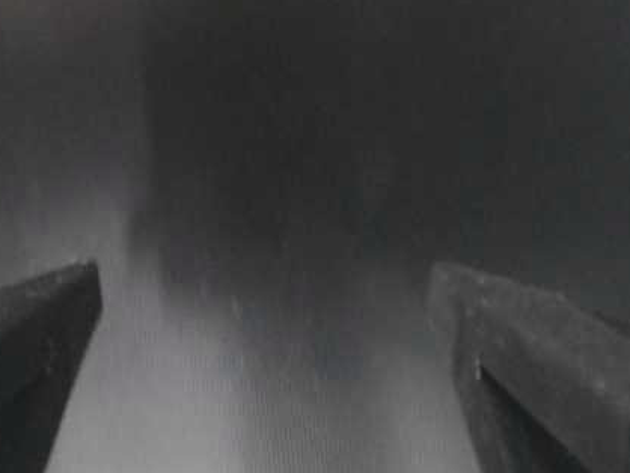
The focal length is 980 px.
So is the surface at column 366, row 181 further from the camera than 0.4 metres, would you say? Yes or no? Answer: No.
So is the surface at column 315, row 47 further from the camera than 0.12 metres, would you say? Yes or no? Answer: Yes.
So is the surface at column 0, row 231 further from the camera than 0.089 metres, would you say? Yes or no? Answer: Yes.
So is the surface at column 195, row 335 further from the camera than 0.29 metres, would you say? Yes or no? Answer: No.
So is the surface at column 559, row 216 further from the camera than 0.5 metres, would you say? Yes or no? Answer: No.
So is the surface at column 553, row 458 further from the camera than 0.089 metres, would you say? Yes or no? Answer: Yes.
